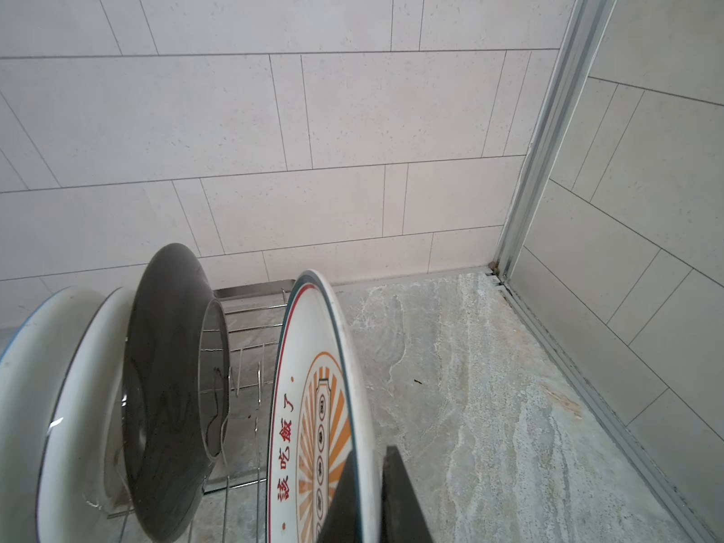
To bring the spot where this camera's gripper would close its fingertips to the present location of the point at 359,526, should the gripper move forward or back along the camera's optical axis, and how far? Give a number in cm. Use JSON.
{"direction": "back", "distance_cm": 3.0}

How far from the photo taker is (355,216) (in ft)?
1.73

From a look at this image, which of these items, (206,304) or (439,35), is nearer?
(206,304)

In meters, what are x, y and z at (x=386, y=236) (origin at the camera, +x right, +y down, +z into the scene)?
(0.044, -0.057, 0.561)

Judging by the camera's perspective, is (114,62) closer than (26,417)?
No

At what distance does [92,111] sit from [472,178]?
0.53 m

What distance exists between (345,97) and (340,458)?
16.54 inches

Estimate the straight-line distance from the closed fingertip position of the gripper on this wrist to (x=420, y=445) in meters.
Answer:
0.30

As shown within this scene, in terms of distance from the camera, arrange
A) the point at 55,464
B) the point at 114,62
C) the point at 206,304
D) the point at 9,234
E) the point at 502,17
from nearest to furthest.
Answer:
the point at 55,464 → the point at 206,304 → the point at 114,62 → the point at 502,17 → the point at 9,234

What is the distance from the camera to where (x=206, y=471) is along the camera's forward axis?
22.9 cm

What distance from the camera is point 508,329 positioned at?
481 millimetres

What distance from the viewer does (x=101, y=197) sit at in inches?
17.22

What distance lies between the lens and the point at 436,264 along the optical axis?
61.8cm

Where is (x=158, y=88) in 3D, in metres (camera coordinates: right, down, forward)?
(-0.243, -0.204, 0.383)

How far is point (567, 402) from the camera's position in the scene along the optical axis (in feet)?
1.26

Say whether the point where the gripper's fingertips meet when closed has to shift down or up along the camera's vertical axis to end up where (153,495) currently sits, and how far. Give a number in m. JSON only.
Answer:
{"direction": "down", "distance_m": 0.068}

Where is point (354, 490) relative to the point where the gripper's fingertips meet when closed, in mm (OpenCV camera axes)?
(-2, -8, -21)

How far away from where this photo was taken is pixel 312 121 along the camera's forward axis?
0.43 m

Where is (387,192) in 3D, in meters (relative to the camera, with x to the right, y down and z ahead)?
(0.041, -0.120, 0.514)

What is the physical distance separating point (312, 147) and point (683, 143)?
17.12 inches

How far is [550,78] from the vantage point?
457 mm

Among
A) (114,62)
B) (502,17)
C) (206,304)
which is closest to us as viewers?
(206,304)

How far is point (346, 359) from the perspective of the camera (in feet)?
0.26

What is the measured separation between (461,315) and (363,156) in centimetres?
28.8

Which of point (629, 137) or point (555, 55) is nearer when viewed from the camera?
point (629, 137)

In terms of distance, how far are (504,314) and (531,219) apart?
17.8cm

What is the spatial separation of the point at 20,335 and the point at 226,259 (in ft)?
1.08
